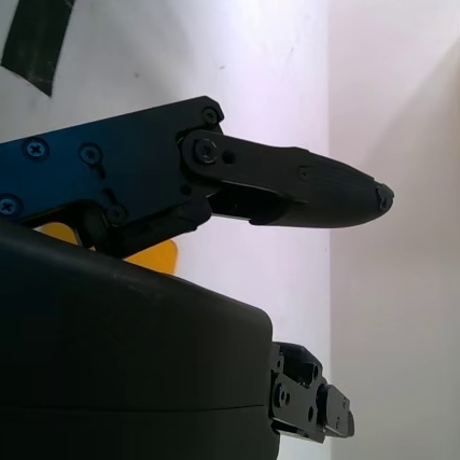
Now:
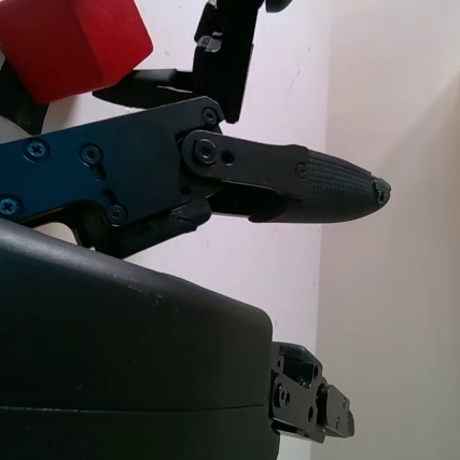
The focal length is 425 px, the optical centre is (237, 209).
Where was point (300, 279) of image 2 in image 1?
[311, 247]
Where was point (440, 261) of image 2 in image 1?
[449, 223]
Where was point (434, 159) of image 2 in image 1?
[439, 123]
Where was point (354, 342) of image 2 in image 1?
[368, 307]
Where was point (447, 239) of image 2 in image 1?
[456, 201]
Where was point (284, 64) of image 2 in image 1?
[284, 31]
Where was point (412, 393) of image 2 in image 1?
[428, 354]
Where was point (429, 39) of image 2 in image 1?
[428, 2]
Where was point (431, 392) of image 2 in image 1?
[447, 352]
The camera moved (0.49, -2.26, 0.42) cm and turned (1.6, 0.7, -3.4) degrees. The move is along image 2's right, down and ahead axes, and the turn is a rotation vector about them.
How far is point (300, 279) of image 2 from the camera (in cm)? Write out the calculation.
Match in image 1: (311, 247)
Lens distortion: small
Corrected for the turn = (311, 247) rotated by (-1.6, -0.7, 3.4) degrees = (303, 263)
Disparity in y = 263 − 279 = -16 px
Pixels from centre = 263 − 209 = 54 px
Depth = (focal length × move down − pixels from centre × move ahead) ÷ disparity = (425 × (-2.26) − 54 × 0.42) ÷ (-16) = (-960.5 − 22.68) ÷ (-16) = -983.18 ÷ (-16) = 61.4 cm
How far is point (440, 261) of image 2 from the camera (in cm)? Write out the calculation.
Match in image 1: (449, 223)
Lens distortion: small
Corrected for the turn = (449, 223) rotated by (-1.6, -0.7, 3.4) degrees = (441, 247)
Disparity in y = 247 − 261 = -14 px
Pixels from centre = 247 − 209 = 38 px
Depth = (focal length × move down − pixels from centre × move ahead) ÷ disparity = (425 × (-2.26) − 38 × 0.42) ÷ (-14) = (-960.5 − 15.96) ÷ (-14) = -976.46 ÷ (-14) = 69.7 cm
